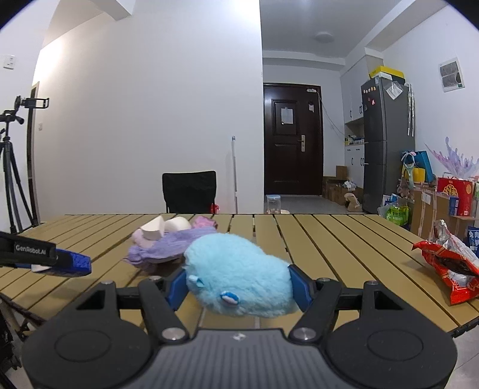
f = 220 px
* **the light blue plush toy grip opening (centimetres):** 6.1
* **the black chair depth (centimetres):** 139.6
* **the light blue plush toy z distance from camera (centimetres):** 11.6
